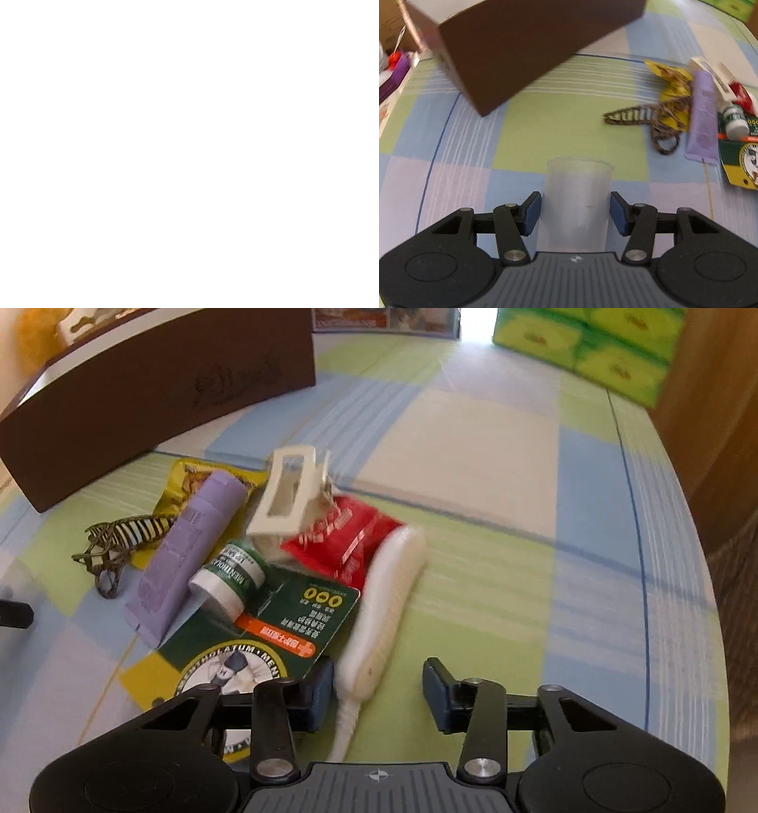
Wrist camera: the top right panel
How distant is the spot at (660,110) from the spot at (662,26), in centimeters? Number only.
22.7
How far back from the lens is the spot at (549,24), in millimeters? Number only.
180
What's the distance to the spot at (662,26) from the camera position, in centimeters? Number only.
30.1
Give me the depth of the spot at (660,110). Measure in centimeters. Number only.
20.0
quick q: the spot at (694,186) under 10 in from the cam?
yes
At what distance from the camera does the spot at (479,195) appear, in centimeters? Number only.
17.3
